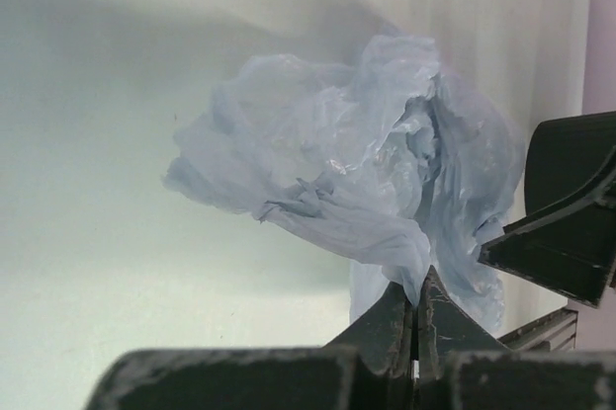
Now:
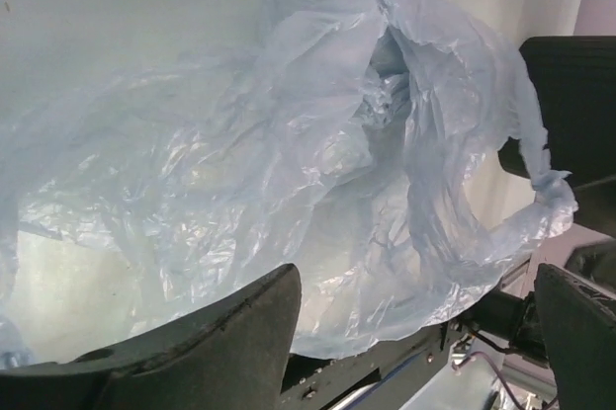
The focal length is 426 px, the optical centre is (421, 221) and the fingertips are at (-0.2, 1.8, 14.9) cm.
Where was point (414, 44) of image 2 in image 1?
[448, 118]
